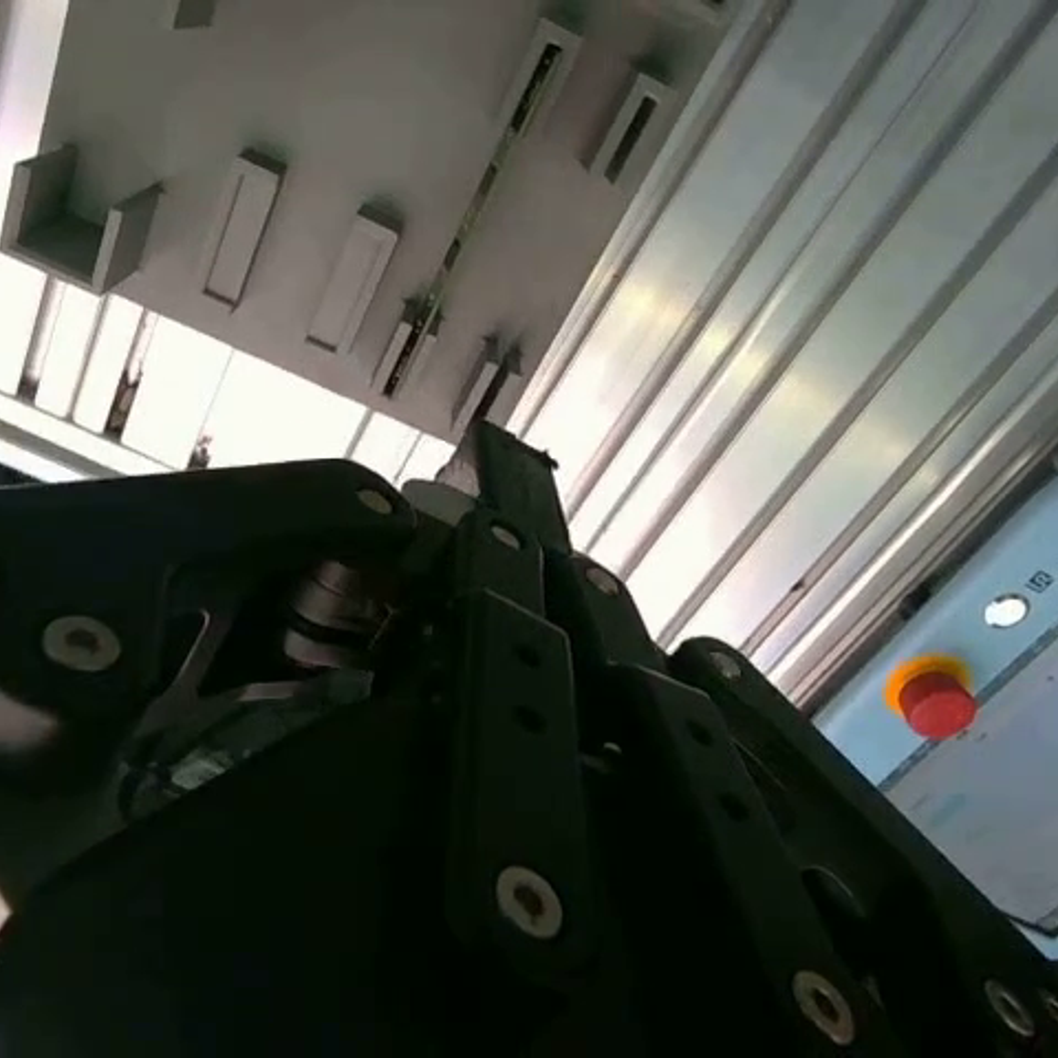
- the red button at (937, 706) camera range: 377 mm
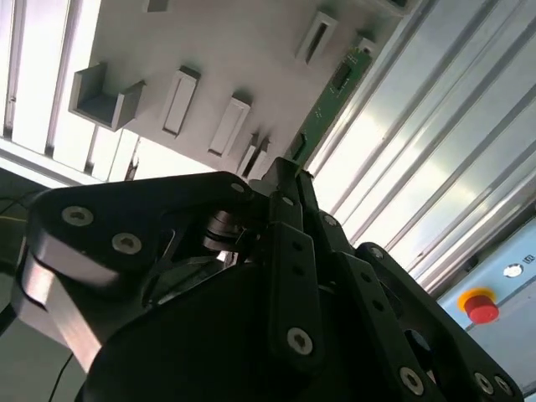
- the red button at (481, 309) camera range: 329 mm
